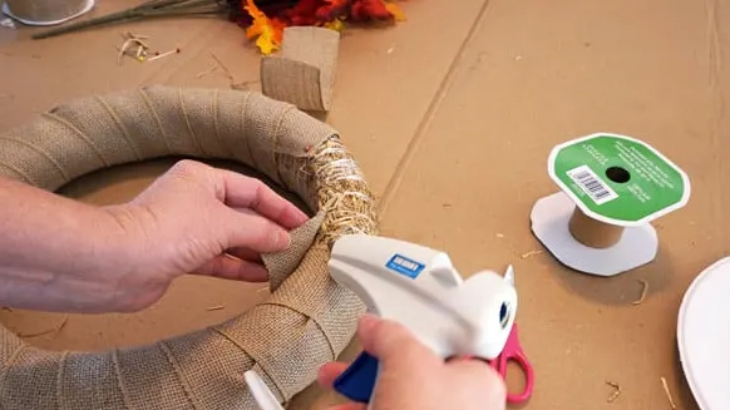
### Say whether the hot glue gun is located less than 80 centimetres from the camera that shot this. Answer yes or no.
yes

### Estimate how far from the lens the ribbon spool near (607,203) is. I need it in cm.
67.2 centimetres

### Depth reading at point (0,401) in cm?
60.5 centimetres

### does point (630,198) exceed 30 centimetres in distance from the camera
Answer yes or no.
yes

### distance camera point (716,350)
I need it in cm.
64.4 centimetres

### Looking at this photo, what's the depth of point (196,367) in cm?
60.8 centimetres

